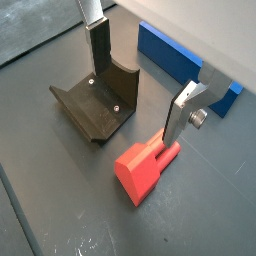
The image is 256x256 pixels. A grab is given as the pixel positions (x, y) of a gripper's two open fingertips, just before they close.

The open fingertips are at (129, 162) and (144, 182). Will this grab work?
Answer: No

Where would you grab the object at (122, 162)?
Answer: [[120, 150], [154, 198]]

